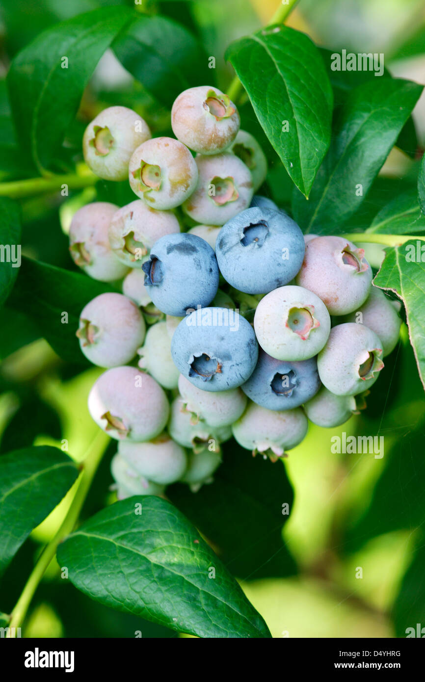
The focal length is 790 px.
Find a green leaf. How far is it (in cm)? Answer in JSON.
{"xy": [157, 569], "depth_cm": 13.9}
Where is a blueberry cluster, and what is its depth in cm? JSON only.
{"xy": [213, 301], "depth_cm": 13.3}
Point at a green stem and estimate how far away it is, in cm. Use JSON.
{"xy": [63, 529], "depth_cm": 16.6}
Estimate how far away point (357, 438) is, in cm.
15.5
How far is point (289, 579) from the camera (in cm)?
17.8
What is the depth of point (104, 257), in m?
0.150
